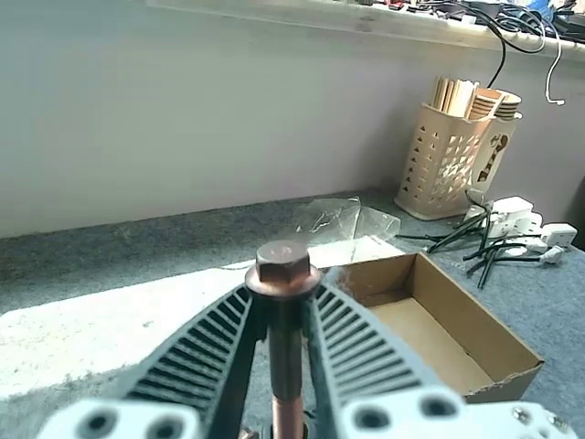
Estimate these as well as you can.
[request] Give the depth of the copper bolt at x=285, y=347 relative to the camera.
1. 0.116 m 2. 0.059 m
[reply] 1. 0.116 m
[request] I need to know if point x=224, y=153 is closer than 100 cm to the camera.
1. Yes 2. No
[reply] 1. Yes
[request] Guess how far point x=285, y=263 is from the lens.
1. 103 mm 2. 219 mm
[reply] 1. 103 mm
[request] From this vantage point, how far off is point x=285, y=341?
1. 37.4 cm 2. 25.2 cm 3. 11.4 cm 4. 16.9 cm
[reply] 3. 11.4 cm
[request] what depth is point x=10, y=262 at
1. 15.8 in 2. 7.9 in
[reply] 1. 15.8 in
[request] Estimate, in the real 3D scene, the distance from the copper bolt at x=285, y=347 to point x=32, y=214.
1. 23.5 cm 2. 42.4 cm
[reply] 2. 42.4 cm
